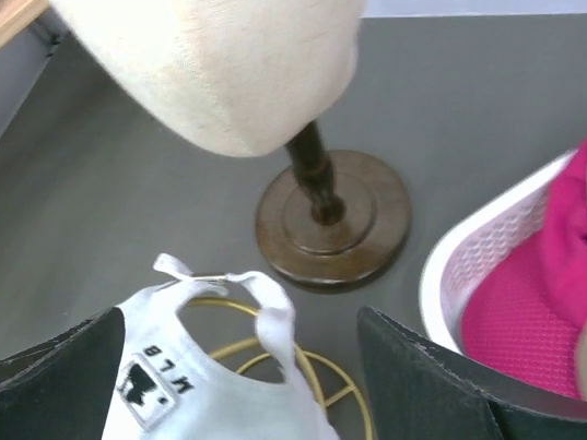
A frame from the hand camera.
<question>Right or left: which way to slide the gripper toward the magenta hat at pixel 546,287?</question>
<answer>Right</answer>
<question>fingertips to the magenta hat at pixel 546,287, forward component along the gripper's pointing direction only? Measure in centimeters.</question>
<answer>Around 8.3 centimeters</answer>
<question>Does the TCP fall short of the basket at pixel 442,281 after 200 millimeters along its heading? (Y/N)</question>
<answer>N</answer>
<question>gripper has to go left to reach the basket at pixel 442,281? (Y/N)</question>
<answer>N</answer>
